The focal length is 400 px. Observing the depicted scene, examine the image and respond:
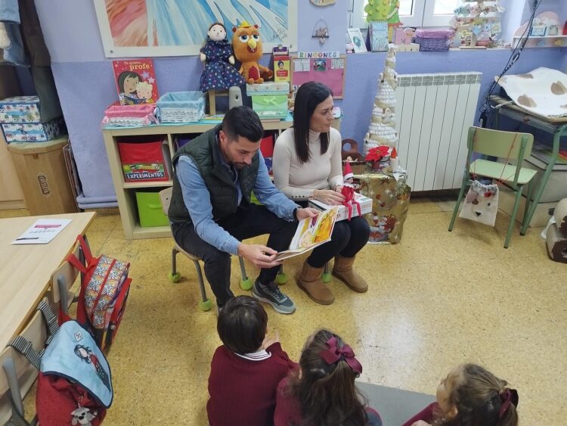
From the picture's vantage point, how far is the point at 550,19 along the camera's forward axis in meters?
2.74

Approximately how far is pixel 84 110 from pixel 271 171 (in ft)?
4.26

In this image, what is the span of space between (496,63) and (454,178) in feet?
2.80

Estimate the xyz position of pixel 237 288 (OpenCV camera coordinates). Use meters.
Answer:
(-0.26, 0.42, 2.20)

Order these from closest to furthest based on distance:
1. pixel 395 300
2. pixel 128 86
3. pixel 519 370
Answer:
pixel 519 370 < pixel 395 300 < pixel 128 86

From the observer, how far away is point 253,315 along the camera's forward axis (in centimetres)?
115

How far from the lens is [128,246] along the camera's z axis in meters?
2.61

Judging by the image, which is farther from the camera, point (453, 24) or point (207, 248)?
point (453, 24)

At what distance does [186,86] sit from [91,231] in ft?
3.94

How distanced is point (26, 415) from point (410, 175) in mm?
2640

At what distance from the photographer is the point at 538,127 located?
2.49 metres

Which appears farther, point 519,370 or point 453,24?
point 453,24

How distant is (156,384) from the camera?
64.1 inches

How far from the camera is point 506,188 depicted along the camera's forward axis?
2.81 meters

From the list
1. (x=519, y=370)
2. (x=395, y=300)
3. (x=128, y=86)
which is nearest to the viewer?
(x=519, y=370)

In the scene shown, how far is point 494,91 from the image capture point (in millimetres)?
2896

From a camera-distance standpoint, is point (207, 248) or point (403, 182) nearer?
point (207, 248)

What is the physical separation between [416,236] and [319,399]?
1.91 metres

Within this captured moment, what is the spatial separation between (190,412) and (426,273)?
1.48m

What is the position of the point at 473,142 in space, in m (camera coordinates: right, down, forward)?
(1.18, -0.44, 2.47)

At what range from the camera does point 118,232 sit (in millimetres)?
2762

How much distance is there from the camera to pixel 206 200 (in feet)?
5.38

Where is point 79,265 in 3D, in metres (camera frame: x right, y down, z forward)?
(-0.72, 0.18, 1.41)
